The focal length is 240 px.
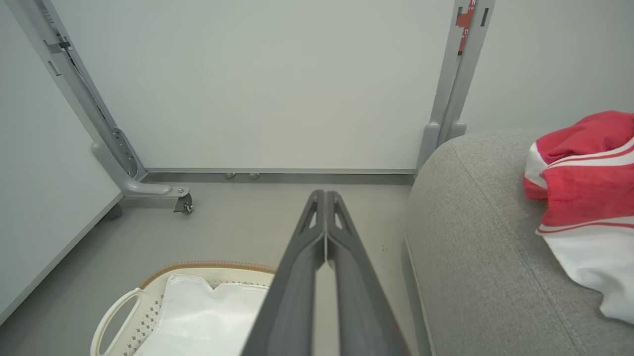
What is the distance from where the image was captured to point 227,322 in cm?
46.0

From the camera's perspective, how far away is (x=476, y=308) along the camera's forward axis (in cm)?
25.0

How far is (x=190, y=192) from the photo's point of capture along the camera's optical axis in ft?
2.787

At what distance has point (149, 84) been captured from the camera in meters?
0.659

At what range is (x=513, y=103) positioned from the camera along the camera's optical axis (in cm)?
60.6

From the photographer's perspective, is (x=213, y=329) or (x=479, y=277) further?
(x=213, y=329)

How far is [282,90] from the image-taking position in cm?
63.9

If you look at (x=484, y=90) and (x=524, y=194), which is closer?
(x=524, y=194)

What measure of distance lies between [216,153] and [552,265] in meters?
0.797

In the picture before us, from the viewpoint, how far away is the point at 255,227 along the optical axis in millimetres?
703

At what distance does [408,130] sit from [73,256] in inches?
40.00

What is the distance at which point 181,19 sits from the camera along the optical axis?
0.554m

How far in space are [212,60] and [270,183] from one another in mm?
418

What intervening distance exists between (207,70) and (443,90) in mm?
605

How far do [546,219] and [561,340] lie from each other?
95mm

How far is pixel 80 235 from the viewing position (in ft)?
2.008

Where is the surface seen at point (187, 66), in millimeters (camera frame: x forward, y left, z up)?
(620, 334, 286)

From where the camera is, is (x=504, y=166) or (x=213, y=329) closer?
(x=504, y=166)

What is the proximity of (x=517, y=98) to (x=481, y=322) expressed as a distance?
604 millimetres

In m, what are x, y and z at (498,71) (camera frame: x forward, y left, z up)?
(0.567, -0.432, 0.251)

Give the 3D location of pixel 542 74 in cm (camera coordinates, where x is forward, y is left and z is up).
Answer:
(56.0, -54.0, 24.5)

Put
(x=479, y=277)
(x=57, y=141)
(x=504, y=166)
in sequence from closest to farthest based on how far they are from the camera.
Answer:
(x=479, y=277) → (x=504, y=166) → (x=57, y=141)

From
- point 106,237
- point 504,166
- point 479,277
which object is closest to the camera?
point 479,277
